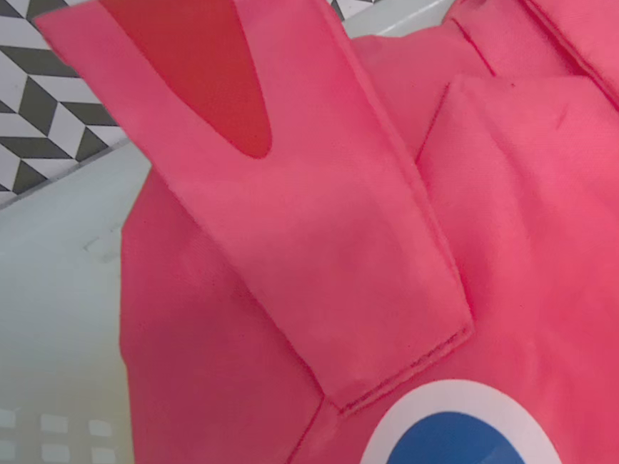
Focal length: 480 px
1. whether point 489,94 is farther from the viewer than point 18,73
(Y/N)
N.
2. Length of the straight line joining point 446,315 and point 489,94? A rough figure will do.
Approx. 0.06 metres.
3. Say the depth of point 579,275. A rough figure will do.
Approx. 0.11 metres.
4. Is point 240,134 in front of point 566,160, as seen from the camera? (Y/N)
N.
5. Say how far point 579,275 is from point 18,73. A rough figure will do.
Approx. 0.37 metres.
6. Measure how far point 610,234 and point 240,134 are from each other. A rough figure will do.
Approx. 0.10 metres.
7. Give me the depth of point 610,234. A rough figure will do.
Approx. 0.11 metres.
